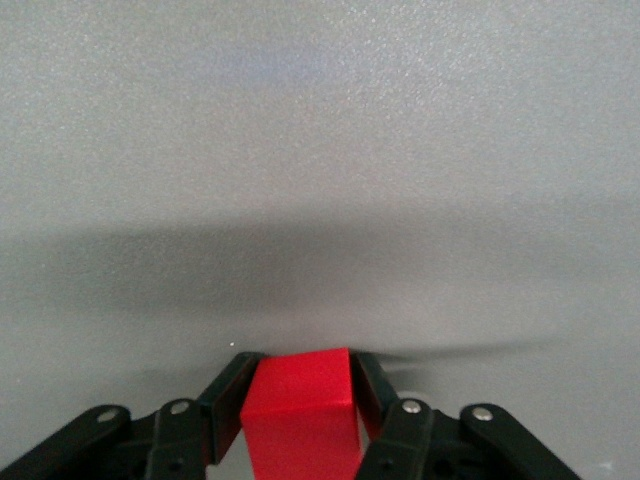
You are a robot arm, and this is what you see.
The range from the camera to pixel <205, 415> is 11.5 cm.
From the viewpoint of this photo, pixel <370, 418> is 12.2 cm away.
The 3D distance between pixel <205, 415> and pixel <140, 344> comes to 4.9 cm.
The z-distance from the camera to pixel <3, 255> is 14.1 cm.
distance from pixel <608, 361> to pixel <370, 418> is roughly 10.1 cm
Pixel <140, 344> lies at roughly 14.8 cm from the camera.
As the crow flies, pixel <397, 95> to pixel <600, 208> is 8.4 cm.
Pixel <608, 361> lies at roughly 15.0 cm from the camera.
